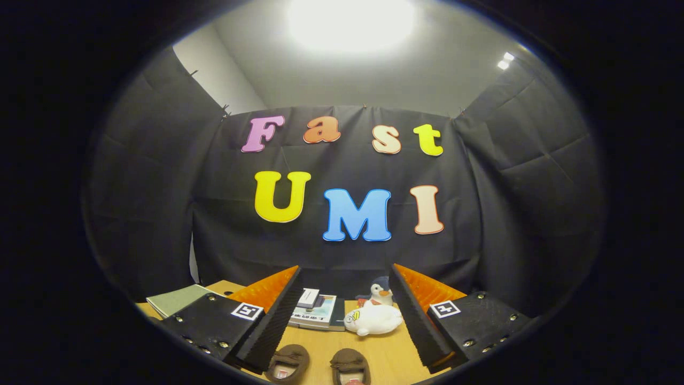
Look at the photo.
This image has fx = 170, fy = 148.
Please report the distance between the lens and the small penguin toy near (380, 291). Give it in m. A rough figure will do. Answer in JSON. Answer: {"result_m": 0.55}
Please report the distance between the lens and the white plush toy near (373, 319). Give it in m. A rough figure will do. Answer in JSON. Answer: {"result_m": 0.42}
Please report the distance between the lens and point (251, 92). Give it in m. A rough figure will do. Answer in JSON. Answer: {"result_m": 1.88}
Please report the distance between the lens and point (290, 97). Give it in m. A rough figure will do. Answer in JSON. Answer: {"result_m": 2.28}
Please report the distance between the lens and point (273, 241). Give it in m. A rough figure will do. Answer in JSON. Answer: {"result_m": 0.87}
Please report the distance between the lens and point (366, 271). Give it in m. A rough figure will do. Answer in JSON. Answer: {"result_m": 0.84}
